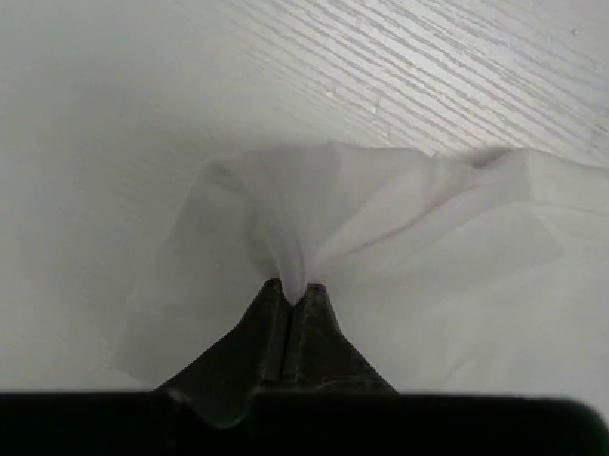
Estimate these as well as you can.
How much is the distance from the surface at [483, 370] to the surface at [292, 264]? That's roughly 94 mm.
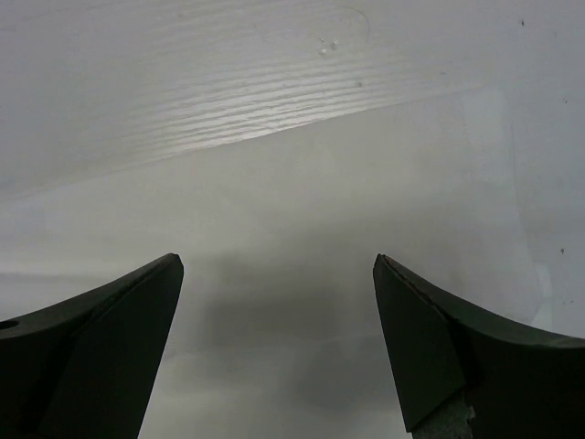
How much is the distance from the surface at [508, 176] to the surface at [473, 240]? That's roughly 36 mm.
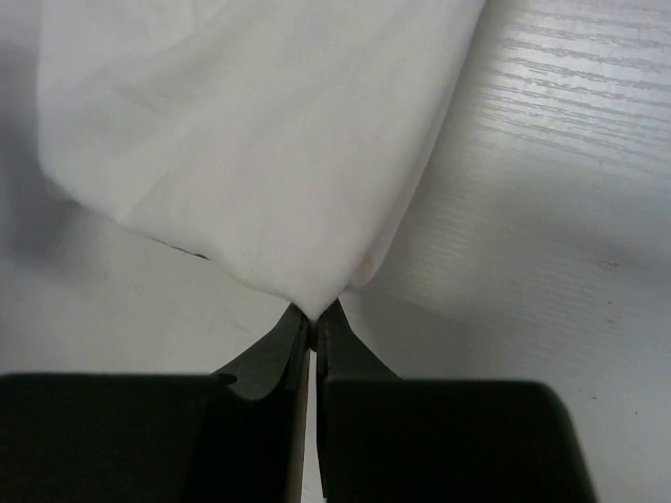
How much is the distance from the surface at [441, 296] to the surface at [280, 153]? That's roughly 94 mm.
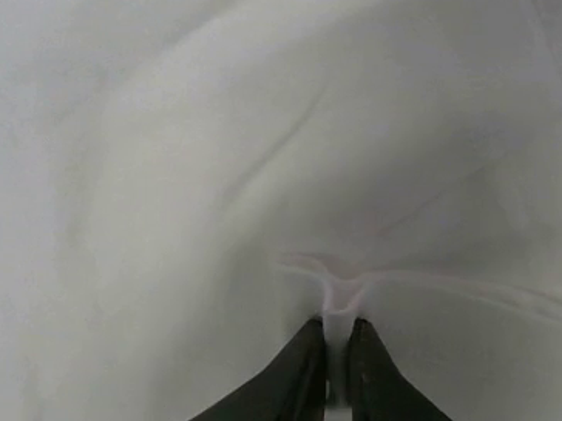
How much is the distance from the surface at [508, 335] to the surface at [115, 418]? That's roughly 106 mm.
